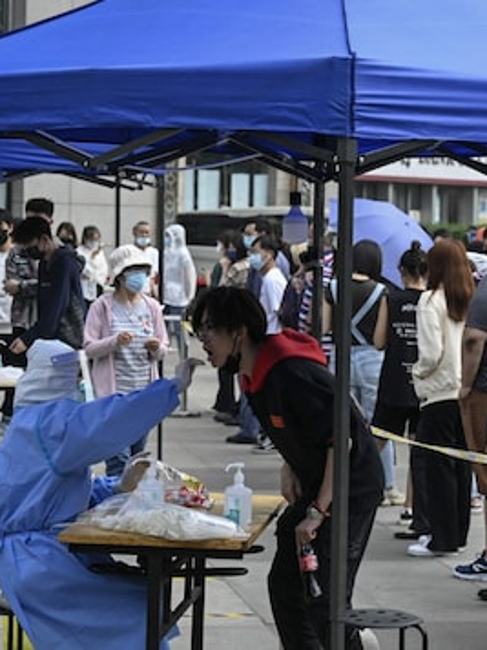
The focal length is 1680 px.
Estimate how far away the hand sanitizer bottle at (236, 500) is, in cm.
647.3
